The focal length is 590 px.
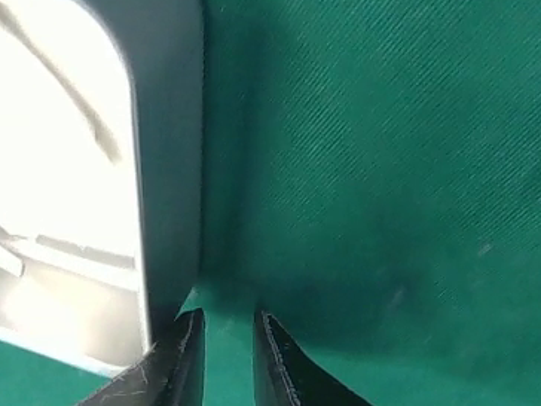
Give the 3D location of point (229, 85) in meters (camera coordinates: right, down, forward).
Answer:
(-0.008, -0.022, 0.114)

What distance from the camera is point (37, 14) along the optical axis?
0.365ft

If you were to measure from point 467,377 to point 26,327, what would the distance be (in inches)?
4.33

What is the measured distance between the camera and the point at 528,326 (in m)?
0.12

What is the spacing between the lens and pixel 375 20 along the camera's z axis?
0.10 m

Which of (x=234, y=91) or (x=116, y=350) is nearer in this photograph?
(x=234, y=91)

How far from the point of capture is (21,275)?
0.15 meters

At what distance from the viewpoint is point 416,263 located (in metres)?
0.12

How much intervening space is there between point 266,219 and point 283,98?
29 millimetres

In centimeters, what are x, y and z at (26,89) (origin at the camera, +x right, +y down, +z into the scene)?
(-5.2, -2.4, 12.2)

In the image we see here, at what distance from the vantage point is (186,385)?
0.10 m

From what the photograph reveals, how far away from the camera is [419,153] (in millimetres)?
110

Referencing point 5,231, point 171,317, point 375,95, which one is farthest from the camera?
point 5,231

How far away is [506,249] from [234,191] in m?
0.06

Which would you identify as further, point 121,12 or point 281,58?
point 281,58

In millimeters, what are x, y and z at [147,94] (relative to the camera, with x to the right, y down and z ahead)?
(-19, -17, 90)

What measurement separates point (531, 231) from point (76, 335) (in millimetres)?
106

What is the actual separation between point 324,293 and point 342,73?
5.3cm

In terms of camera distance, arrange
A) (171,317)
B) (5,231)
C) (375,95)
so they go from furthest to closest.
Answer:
1. (5,231)
2. (171,317)
3. (375,95)

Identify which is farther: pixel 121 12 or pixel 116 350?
pixel 116 350

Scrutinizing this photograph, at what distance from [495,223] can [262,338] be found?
0.05 m

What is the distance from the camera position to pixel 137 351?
0.452ft

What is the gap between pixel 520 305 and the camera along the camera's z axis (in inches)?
4.82
